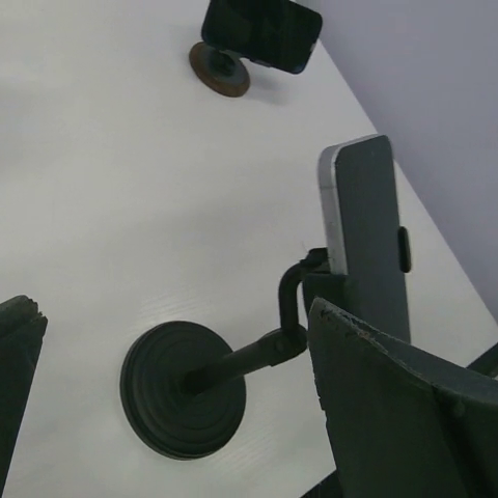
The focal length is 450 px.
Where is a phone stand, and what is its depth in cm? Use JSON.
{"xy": [218, 67], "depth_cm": 59.4}
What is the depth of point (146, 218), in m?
0.445
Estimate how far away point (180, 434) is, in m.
0.354
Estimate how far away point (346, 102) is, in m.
0.738
